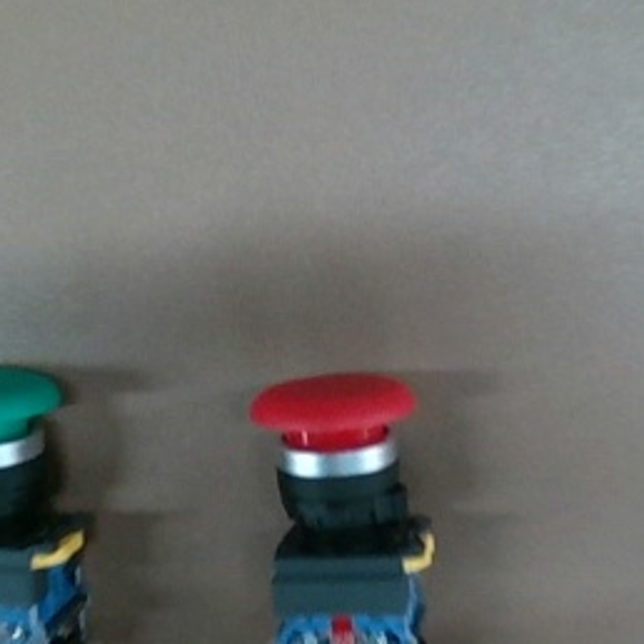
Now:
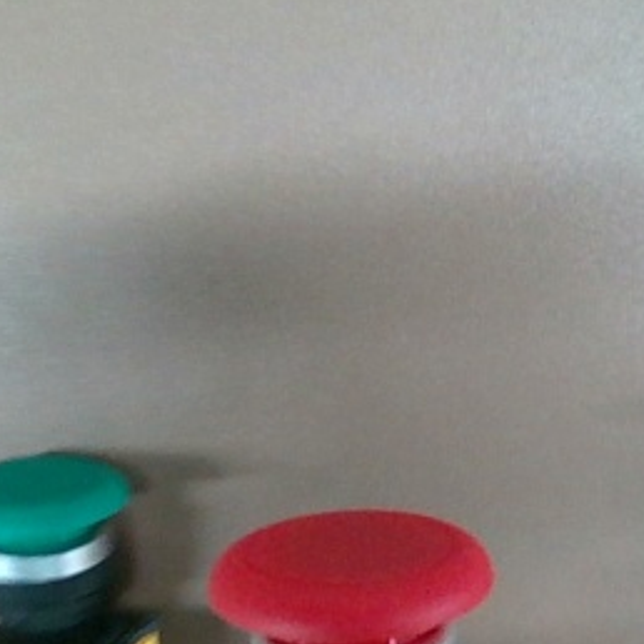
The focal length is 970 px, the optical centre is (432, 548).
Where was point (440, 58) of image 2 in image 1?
[340, 13]
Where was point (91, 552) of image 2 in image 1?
[25, 448]
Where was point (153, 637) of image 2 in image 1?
[81, 534]
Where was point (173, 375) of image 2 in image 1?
[104, 294]
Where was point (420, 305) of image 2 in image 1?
[324, 232]
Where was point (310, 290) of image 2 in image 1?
[227, 218]
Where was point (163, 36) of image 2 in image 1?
out of view
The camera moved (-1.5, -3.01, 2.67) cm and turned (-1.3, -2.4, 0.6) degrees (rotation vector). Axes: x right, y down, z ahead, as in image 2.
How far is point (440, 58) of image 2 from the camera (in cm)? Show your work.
Same point in image 1: (340, 13)
Lens distortion: small
With the camera's turn undone = (340, 13) rotated by (1.3, 2.4, -0.6) degrees = (374, -13)
Parallax in y = -13 - 58 = -71 px
Pixels from centre = -13 - 548 = -561 px
Depth = (focal length * move down - pixels from centre * move ahead) / parallax = (970 * (-3.01) - (-561) * 2.67) / (-71) = (-2919.7 - (-1497.87)) / (-71) = -1421.83 / (-71) = 20.0 cm
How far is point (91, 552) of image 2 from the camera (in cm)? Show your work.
Same point in image 1: (25, 448)
Lens distortion: small
With the camera's turn undone = (25, 448) rotated by (1.3, 2.4, -0.6) degrees = (70, 432)
Parallax in y = 432 - 552 = -120 px
Pixels from centre = 432 - 548 = -116 px
Depth = (focal length * move down - pixels from centre * move ahead) / parallax = (970 * (-3.01) - (-116) * 2.67) / (-120) = (-2919.7 - (-309.72)) / (-120) = -2609.98 / (-120) = 21.7 cm
